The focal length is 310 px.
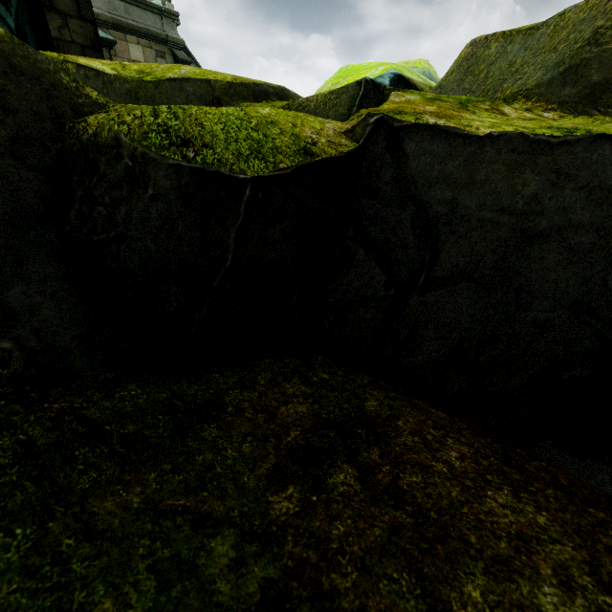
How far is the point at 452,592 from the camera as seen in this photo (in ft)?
2.17

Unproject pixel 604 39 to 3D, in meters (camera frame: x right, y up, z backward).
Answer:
(1.49, 1.33, -1.52)

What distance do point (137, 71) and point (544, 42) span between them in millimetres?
2865

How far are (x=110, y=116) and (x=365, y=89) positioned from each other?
1.47 metres

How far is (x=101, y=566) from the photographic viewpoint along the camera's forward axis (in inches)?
26.4

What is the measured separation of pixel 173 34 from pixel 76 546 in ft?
65.6

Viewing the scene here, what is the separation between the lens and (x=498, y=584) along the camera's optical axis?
26.5 inches

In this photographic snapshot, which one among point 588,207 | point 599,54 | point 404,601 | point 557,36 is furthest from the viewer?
point 557,36

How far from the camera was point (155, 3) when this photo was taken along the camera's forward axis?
13.5 m

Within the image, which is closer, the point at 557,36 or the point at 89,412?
the point at 89,412

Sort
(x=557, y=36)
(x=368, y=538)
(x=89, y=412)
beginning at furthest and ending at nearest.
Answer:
(x=557, y=36), (x=89, y=412), (x=368, y=538)

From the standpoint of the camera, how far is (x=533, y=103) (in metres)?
1.78

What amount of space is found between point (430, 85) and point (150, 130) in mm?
3599

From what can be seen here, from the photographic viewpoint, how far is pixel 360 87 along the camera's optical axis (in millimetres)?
1829

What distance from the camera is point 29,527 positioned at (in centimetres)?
72

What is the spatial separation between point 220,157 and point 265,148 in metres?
0.16

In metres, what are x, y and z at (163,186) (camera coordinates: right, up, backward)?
(-0.46, 0.39, -0.99)

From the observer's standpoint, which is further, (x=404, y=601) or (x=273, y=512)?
(x=273, y=512)

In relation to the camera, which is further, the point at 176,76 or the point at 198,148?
the point at 176,76

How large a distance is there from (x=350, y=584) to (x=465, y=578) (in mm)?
259

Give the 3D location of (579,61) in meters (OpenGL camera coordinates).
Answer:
(1.42, 1.27, -1.59)

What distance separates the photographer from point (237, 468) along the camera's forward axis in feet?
3.12

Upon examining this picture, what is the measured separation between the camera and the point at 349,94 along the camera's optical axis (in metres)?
1.88
